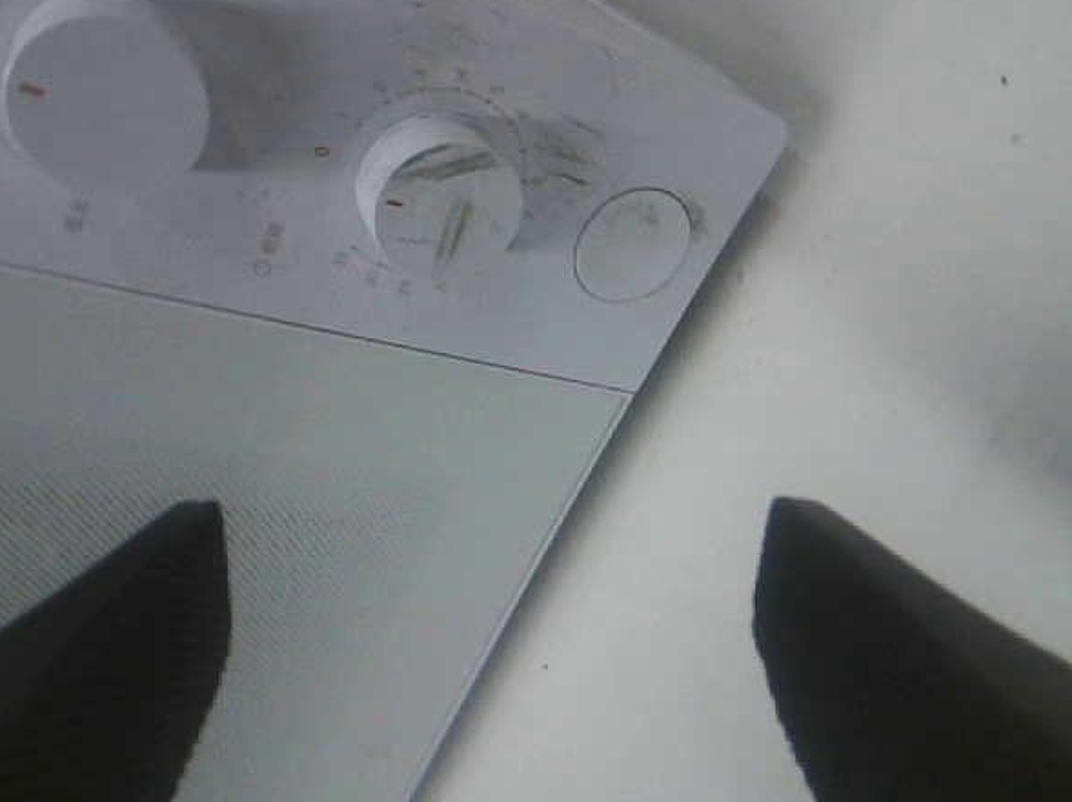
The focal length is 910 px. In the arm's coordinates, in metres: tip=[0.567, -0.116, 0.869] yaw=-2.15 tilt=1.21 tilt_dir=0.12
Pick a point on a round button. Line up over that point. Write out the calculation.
Round button: pixel (632, 246)
Spot straight below the gripper: (1043, 629)
Gap right in the picture ≈ -0.059 m
Gap up in the picture ≈ 0.103 m
Picture right, in the arm's axes = (cos(yaw), sin(yaw)) = (cos(-2.15), sin(-2.15)) = (-0.547, -0.837)
Picture up, in the arm's axes = (-sin(yaw), cos(yaw)) = (0.837, -0.547)
Move = gap right · picture right + gap up · picture up = -0.059 · (-0.547, -0.837) + 0.103 · (0.837, -0.547) = (0.118, -0.007) m
New position = tip + move = (0.567, -0.116) + (0.118, -0.007) = (0.685, -0.123) m
Distance to move = √(0.118² + (-0.007)²) = 0.118 m
Lined up before moving (within 0.02 m)? 0.118 ≥ 0.02, so no
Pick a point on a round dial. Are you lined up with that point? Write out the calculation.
Round dial: pixel (439, 193)
Spot straight below the gripper: (1043, 629)
Gap right in the picture ≈ -0.047 m
Gap up in the picture ≈ 0.091 m
Picture right, in the arm's axes = (cos(yaw), sin(yaw)) = (cos(-2.15), sin(-2.15)) = (-0.547, -0.837)
Picture up, in the arm's axes = (-sin(yaw), cos(yaw)) = (0.837, -0.547)
Move = gap right · picture right + gap up · picture up = -0.047 · (-0.547, -0.837) + 0.091 · (0.837, -0.547) = (0.102, -0.010) m
New position = tip + move = (0.567, -0.116) + (0.102, -0.010) = (0.669, -0.126) m
Distance to move = √(0.102² + (-0.010)²) = 0.102 m
Lined up (within 0.02 m)? 0.102 ≥ 0.02, so no
